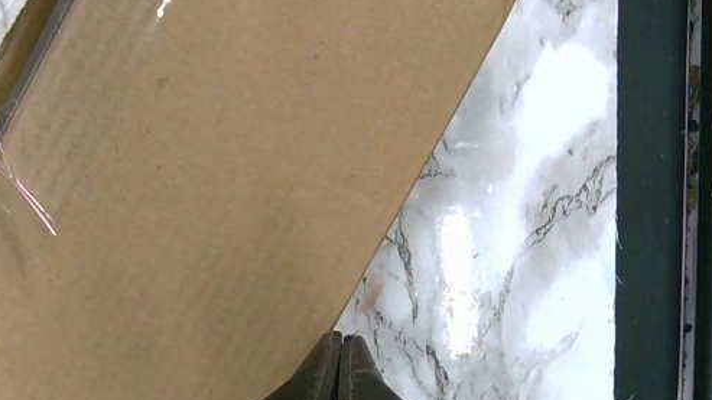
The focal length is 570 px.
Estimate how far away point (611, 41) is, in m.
0.196
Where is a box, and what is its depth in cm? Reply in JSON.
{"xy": [241, 93], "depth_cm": 13.8}
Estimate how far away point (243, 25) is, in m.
0.135
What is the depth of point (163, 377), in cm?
14.6
